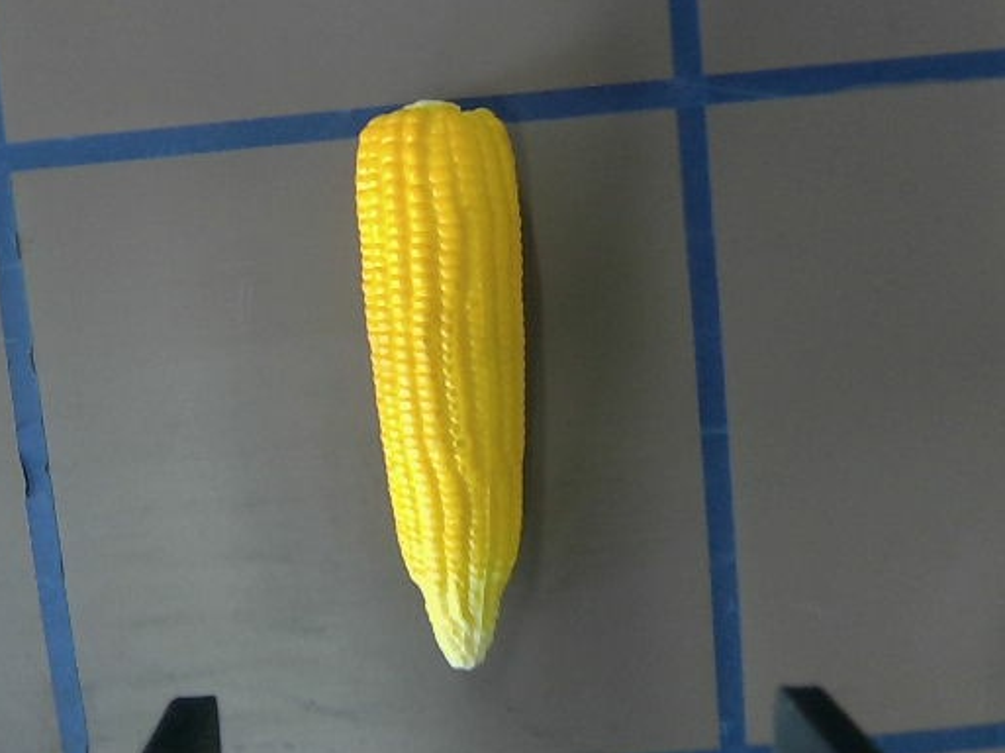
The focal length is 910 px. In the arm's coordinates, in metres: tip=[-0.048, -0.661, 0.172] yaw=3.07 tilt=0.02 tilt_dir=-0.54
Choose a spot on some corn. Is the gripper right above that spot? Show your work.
Corn: at (437, 183)
Spot straight below the gripper: (466, 534)
Gap right in the image ≈ -0.008 m
Gap up in the image ≈ 0.107 m
Image right, in the arm's axes = (cos(yaw), sin(yaw)) = (cos(3.07), sin(3.07)) = (-0.997, 0.072)
Image up, in the arm's axes = (-sin(yaw), cos(yaw)) = (-0.072, -0.997)
Move = gap right * image right + gap up * image up = -0.008 * (-0.997, 0.072) + 0.107 * (-0.072, -0.997) = (0.000, -0.107) m
Target = tip + move = (-0.048, -0.661) + (0.000, -0.107) = (-0.048, -0.768) m
Length of the move = sqrt(0.000^2 + (-0.107)^2) = 0.107 m
Lined up (within 0.02 m)? 0.107 >= 0.02, so no
